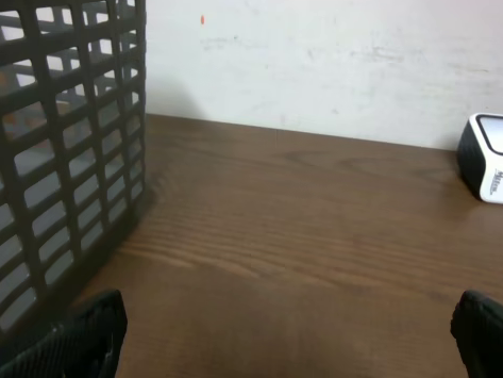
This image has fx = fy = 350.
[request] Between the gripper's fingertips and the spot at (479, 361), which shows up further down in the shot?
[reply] the spot at (479, 361)
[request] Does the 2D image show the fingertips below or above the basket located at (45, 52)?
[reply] below
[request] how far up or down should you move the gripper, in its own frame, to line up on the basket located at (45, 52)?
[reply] up 5.6 centimeters
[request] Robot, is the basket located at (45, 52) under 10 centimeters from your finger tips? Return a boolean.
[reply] false
